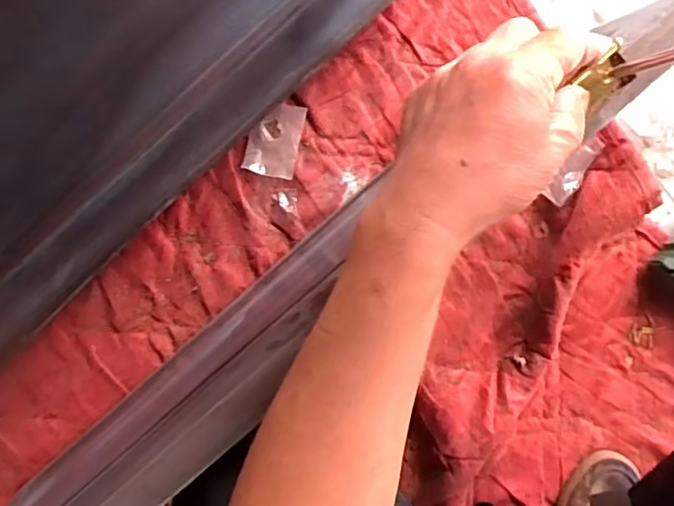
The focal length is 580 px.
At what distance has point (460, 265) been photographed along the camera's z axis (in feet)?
2.164

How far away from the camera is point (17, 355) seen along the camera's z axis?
24.93 inches

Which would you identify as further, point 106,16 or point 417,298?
point 106,16

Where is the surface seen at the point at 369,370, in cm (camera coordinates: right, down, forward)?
(1.5, 5.7, 27.9)

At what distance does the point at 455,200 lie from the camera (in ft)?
0.900

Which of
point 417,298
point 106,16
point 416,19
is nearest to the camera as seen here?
point 417,298

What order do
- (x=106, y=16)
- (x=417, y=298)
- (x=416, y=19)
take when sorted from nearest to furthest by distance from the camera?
(x=417, y=298)
(x=106, y=16)
(x=416, y=19)

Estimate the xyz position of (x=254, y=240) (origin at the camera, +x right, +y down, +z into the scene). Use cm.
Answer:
(-9.2, -1.4, 65.2)

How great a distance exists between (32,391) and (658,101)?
30.60 inches

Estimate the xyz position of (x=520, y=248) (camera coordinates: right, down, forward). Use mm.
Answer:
(207, -5, 653)

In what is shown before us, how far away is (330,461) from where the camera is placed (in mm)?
275

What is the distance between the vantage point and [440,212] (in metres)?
0.274

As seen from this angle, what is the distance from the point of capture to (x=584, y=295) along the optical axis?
2.137ft

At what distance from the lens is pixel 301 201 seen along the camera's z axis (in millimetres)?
643

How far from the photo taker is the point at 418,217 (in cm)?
27.6

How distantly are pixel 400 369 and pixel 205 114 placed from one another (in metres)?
0.389

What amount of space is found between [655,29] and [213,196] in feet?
1.501

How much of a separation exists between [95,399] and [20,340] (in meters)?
0.104

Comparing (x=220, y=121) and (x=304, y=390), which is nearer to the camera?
(x=304, y=390)

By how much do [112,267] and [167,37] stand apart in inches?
10.04

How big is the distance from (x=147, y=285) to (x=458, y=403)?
1.222ft

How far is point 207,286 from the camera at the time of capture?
64.8 centimetres

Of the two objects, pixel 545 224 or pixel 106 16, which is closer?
pixel 106 16
